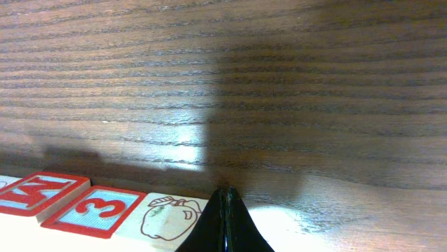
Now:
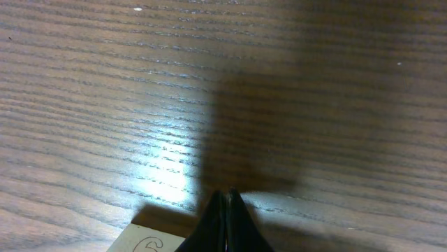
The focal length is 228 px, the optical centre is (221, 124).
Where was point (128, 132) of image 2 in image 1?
out of view
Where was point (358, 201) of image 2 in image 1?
[168, 114]
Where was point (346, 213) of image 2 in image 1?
[161, 129]
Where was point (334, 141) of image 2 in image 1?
[124, 52]
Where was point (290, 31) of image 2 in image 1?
out of view
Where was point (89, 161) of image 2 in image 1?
out of view
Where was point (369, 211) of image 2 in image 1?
[181, 122]
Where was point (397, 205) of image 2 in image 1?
[206, 110]
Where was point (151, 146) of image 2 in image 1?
out of view
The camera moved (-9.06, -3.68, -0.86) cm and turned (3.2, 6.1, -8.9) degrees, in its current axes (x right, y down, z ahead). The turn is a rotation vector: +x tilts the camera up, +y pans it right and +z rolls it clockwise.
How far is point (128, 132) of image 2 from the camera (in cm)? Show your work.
Match in image 1: out of view, so can't triangulate
Depth ≈ 10.4 cm
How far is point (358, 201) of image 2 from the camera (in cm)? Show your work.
Match in image 1: (168, 114)
Lens distortion: small
Without the rotation = (168, 114) rotated by (-3.2, -6.1, 8.9) degrees = (143, 116)
Shift in x = 143 − 358 = -215 px
Pixels from centre = 143 − 221 = -78 px
Depth = (focal length × move right − pixels from centre × move ahead) / shift = (228 × (-9.06) − (-78) × (-0.86)) / (-215) = (-2065.68 − 67.08) / (-215) = -2132.76 / (-215) = 9.9 cm
